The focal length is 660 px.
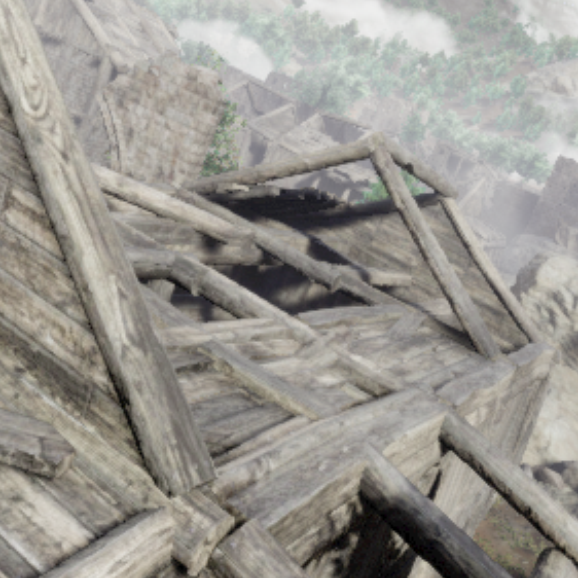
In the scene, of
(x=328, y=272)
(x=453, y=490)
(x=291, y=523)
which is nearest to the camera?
(x=291, y=523)

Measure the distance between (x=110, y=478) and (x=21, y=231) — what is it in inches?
85.7

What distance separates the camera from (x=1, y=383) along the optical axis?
5791 millimetres

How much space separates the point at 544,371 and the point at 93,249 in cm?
1336

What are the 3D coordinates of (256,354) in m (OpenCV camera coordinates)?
(-0.34, 0.81, 8.56)

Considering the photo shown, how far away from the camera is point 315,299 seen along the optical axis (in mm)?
20441

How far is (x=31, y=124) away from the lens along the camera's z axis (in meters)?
5.75

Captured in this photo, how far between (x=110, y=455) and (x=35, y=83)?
313cm

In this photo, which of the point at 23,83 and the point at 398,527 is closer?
the point at 23,83

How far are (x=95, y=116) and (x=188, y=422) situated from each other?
29.8 meters

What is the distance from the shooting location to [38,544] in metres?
4.64

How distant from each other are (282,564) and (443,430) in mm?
4286

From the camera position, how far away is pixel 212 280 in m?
10.5

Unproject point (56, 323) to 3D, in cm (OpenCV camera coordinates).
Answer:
(-178, 25, 566)

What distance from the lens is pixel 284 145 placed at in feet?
153

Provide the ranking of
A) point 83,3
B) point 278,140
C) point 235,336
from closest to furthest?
1. point 235,336
2. point 83,3
3. point 278,140

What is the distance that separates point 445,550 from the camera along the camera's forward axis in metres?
6.28

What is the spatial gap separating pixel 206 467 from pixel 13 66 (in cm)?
369

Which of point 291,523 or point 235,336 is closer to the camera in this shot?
point 291,523

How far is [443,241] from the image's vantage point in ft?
59.8

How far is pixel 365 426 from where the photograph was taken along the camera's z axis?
7313 millimetres

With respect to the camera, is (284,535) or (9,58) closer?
(284,535)

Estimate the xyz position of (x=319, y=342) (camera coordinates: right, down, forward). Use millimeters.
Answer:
(507, 741, 9500)
